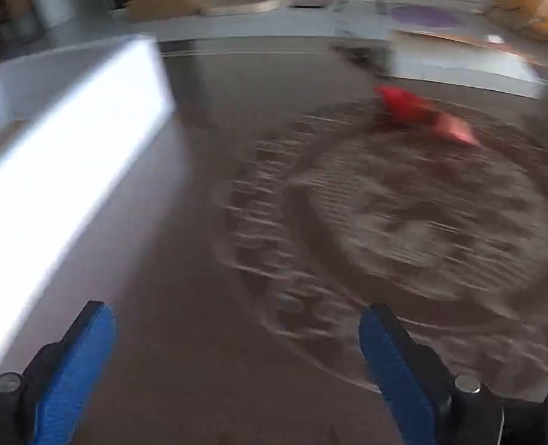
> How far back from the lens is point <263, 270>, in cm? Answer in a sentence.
The depth of point <263, 270> is 27.0 cm.
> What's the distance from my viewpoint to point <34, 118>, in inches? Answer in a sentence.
The estimated depth of point <34, 118> from the camera is 10.1 in.
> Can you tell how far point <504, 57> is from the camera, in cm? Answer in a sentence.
The distance from the camera to point <504, 57> is 44.3 cm.
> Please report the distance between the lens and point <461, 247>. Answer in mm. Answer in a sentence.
The distance from the camera to point <461, 247> is 264 mm.
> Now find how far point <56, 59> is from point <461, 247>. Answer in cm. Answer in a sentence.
From point <461, 247> to point <56, 59> it is 52.0 cm.
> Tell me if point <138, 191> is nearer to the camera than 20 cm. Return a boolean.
False
